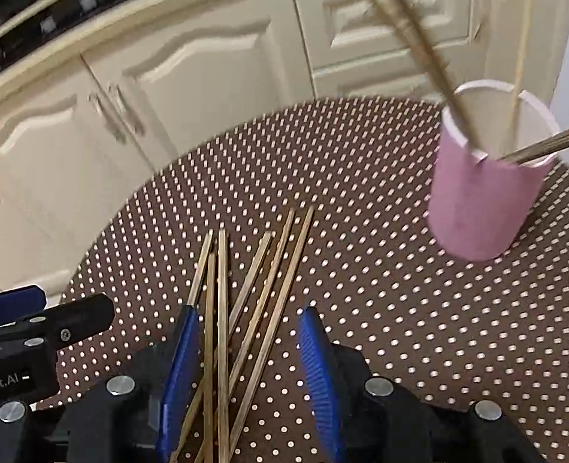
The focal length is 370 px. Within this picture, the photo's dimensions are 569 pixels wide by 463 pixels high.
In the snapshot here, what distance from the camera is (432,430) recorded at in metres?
0.068

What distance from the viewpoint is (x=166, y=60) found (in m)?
0.608

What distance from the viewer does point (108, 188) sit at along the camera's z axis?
0.823 m

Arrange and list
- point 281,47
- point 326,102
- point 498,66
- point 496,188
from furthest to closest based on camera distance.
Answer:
point 498,66
point 281,47
point 326,102
point 496,188

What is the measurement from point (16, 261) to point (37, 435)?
3.900 ft

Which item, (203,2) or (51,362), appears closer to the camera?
(51,362)

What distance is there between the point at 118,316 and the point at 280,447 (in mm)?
176

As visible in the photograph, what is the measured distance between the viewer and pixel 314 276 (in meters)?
0.281

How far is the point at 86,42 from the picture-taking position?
20.49 inches

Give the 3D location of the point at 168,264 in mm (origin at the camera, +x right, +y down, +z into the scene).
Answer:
(-101, 29, 312)

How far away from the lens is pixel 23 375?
0.087 m

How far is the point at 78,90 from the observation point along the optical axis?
1.951 ft

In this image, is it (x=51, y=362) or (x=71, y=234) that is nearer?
(x=51, y=362)

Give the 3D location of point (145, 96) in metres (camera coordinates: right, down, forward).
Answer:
(-0.268, -0.265, 0.656)

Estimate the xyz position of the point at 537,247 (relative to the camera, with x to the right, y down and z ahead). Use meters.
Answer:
(0.209, 0.014, 0.252)

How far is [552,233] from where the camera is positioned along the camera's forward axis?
10.01 inches

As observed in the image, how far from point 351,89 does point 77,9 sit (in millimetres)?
609

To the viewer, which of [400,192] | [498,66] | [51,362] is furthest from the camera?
[498,66]

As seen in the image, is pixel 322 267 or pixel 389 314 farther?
pixel 322 267

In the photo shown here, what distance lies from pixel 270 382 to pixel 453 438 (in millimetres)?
193

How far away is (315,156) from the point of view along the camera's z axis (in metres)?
0.349

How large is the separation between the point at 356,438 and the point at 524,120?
0.237m
